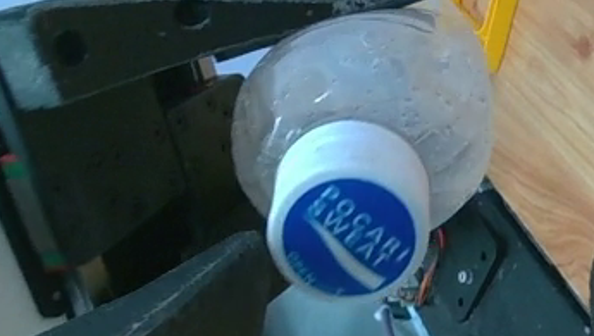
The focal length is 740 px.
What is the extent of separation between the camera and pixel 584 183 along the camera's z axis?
15.95 inches

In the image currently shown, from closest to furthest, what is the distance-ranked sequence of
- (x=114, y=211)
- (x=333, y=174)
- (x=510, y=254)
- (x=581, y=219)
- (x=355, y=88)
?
(x=333, y=174)
(x=355, y=88)
(x=114, y=211)
(x=581, y=219)
(x=510, y=254)

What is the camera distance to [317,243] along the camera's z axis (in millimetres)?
135

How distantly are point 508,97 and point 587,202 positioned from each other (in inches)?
4.29

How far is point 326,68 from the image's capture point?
0.176 m

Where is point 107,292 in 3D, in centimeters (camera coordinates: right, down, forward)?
(-4.6, 3.1, 20.2)

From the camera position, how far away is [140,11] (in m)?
0.185

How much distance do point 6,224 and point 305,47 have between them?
81 mm

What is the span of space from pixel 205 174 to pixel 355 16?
2.88 inches

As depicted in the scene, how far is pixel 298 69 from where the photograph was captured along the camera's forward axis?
18.0cm

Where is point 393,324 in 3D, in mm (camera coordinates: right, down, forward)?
(79, 126, 592)

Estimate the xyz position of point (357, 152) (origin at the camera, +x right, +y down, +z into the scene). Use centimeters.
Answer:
(1.1, -0.3, 13.5)

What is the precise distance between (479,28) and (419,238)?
0.414 meters

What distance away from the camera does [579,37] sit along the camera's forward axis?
421 millimetres

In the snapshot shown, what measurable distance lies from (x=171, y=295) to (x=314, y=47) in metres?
0.084

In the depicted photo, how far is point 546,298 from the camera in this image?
424 millimetres

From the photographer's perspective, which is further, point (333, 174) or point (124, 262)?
point (124, 262)

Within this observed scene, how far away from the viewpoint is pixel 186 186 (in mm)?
226

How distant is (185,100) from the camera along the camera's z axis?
228 mm

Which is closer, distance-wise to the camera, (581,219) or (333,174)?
(333,174)

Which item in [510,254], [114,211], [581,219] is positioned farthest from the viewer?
[510,254]

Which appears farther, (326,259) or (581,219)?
(581,219)

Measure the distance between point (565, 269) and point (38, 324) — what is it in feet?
1.015
